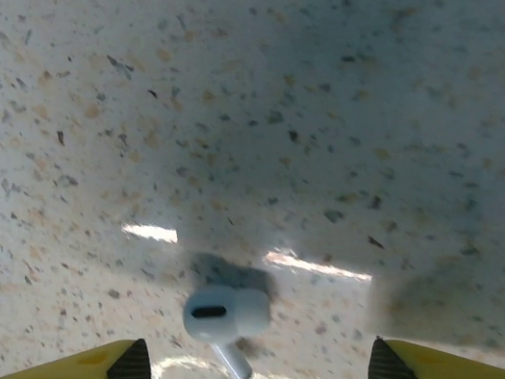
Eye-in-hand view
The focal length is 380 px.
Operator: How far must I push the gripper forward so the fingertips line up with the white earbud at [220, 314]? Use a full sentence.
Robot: To be level with the white earbud at [220, 314], the gripper must still advance 5 mm.
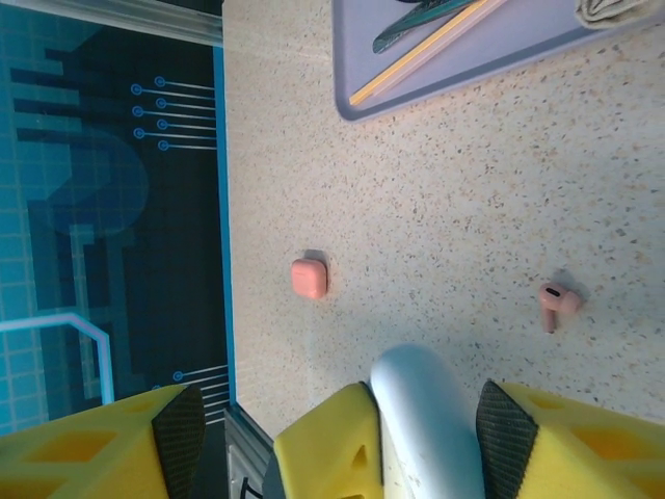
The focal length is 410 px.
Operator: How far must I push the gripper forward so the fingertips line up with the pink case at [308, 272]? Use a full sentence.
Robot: To be level with the pink case at [308, 272], the gripper must still advance 333 mm.
